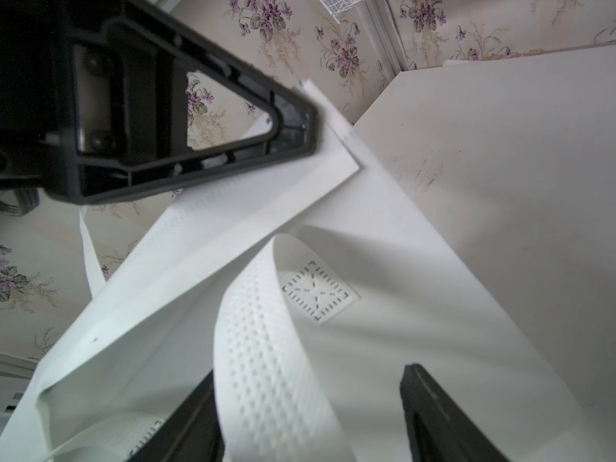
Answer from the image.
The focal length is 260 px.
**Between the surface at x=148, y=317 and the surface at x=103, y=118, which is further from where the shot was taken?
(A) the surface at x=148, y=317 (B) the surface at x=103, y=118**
A

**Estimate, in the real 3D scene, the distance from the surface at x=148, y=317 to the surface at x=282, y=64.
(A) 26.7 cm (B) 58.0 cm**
B

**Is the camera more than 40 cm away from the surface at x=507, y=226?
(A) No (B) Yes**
A

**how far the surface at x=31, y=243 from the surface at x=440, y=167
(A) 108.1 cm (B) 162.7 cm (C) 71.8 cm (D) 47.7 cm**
C

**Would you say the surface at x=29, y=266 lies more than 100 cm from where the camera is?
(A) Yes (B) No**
B

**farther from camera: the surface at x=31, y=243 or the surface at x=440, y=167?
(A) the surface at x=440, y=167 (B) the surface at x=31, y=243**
B

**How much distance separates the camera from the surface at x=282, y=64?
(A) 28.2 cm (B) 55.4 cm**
B

